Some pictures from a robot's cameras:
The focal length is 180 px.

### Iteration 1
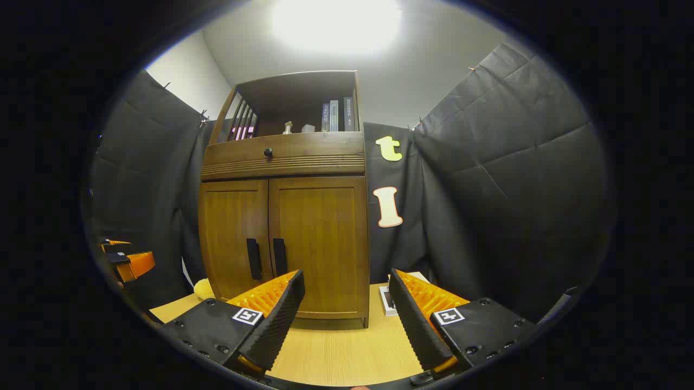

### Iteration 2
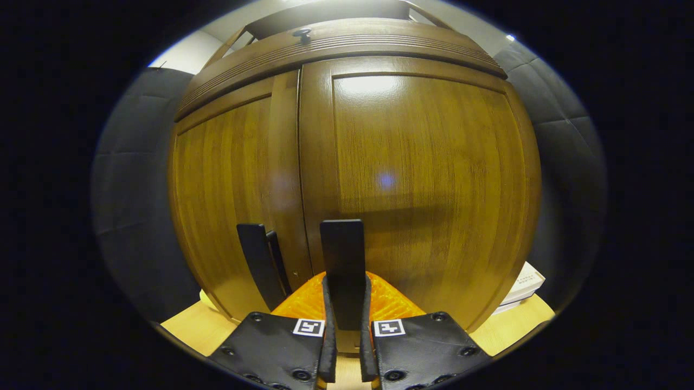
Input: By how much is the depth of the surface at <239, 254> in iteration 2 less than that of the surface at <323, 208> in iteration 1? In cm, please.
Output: 28.1
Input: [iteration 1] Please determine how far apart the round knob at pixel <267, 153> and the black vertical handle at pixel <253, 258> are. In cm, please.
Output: 34.1
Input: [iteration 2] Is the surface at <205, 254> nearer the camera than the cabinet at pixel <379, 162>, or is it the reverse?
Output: cabinet at pixel <379, 162>
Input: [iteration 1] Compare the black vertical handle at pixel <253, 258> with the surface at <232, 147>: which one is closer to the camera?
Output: black vertical handle at pixel <253, 258>
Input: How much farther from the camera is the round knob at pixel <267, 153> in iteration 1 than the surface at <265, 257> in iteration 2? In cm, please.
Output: 31.5
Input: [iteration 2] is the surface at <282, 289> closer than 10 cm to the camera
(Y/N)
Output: N
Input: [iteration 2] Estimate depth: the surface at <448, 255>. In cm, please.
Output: 14.4
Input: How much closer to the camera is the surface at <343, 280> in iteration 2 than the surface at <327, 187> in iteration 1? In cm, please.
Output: 34.7
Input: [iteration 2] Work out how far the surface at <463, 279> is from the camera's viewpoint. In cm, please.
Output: 14.6
